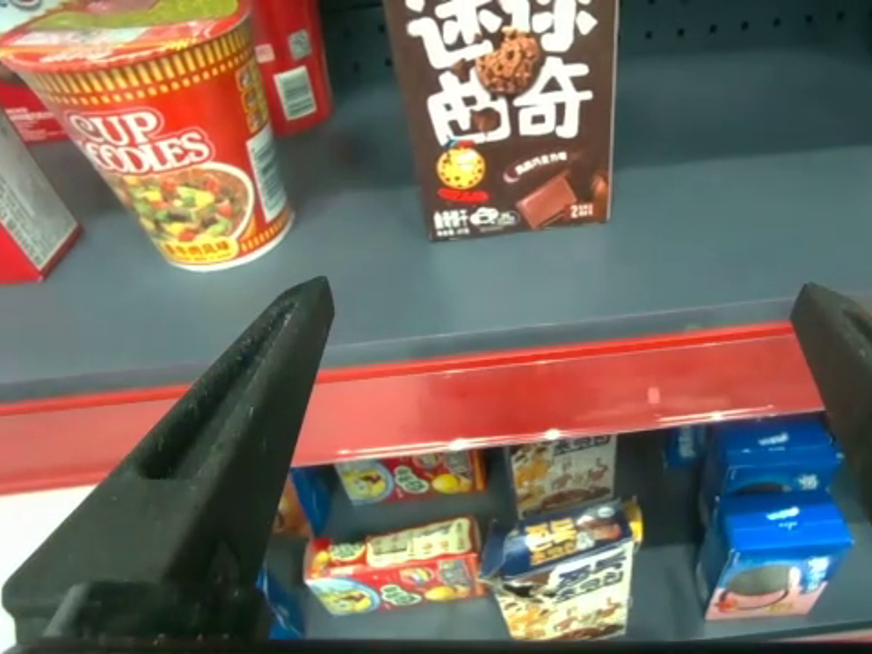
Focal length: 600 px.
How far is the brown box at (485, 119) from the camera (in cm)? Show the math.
Real size ≈ 8.0 cm
Endpoints: (409, 119), (611, 119)
Size in pixels = 611 - 409 = 202 px
Depth = focal length · real size / size in pixels = 600 · 8.0 / 202 = 23.8 cm
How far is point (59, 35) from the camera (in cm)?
21.7
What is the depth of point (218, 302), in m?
0.253
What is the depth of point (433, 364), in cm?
22.4
